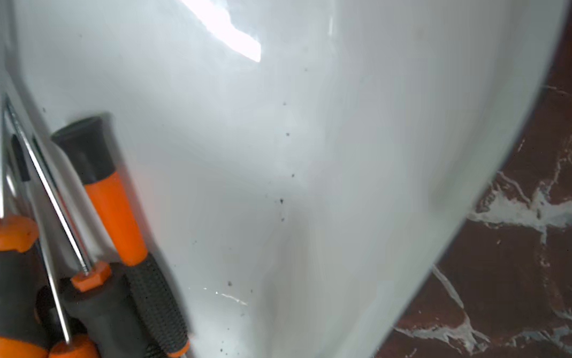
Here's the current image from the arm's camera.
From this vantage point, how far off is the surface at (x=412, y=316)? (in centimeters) Estimated at 19.4cm.
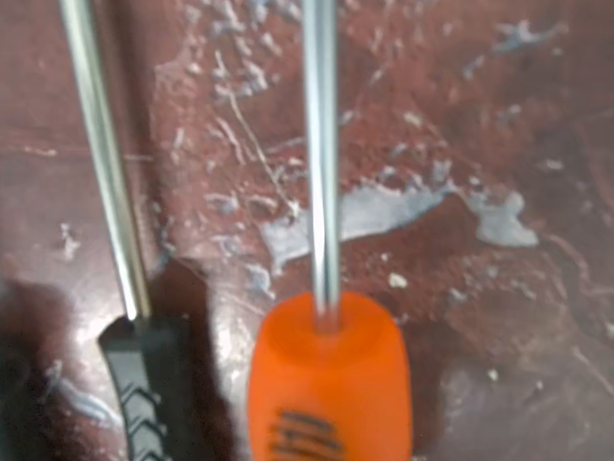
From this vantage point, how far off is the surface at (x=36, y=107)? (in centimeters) Estimated at 8.2cm.
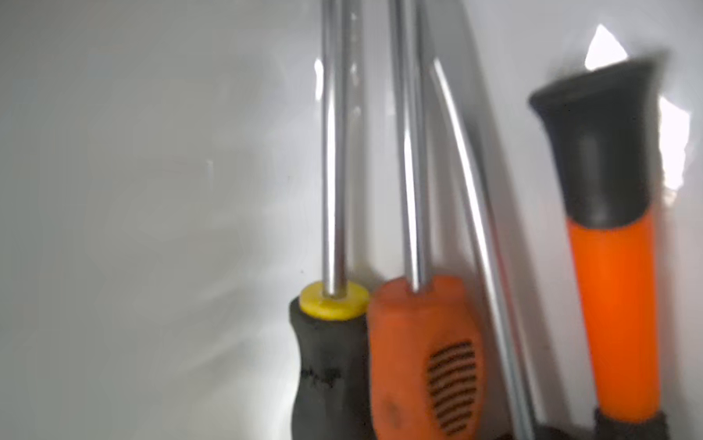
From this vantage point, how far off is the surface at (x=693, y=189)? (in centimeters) Estimated at 7.6cm.
